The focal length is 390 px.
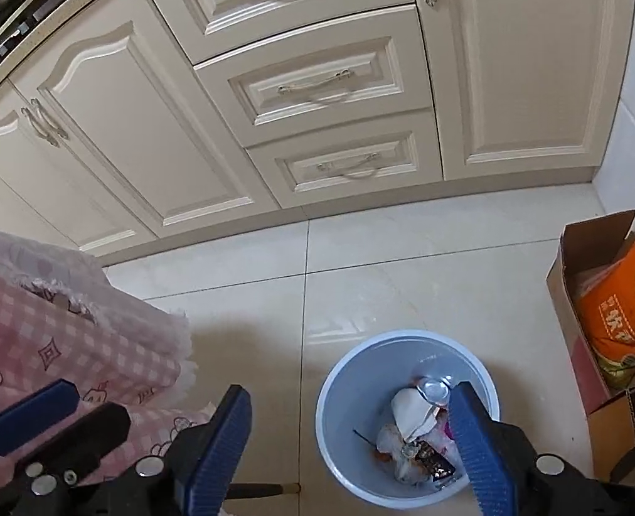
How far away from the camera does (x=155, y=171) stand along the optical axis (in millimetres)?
873

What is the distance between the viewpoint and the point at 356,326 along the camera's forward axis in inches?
33.54

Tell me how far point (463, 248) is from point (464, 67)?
16.57 inches

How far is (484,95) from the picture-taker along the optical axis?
0.659m

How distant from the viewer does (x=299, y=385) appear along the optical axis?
2.697ft

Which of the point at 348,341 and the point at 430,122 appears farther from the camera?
the point at 348,341

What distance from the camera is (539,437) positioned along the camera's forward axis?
0.593 meters

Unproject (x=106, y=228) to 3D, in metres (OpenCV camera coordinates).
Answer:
(-0.649, -0.102, 1.067)

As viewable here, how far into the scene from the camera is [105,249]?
3.813 ft

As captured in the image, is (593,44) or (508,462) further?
(593,44)

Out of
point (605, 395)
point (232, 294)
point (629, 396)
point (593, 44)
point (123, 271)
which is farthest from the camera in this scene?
point (123, 271)

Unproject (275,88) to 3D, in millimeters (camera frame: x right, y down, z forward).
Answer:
(-84, -322, 684)

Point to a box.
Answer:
[568, 288]

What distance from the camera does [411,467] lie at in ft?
1.996

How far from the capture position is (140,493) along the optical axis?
0.065m

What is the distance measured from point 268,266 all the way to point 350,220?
0.811ft

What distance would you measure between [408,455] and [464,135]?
65.1 centimetres

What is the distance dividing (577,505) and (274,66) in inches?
28.48
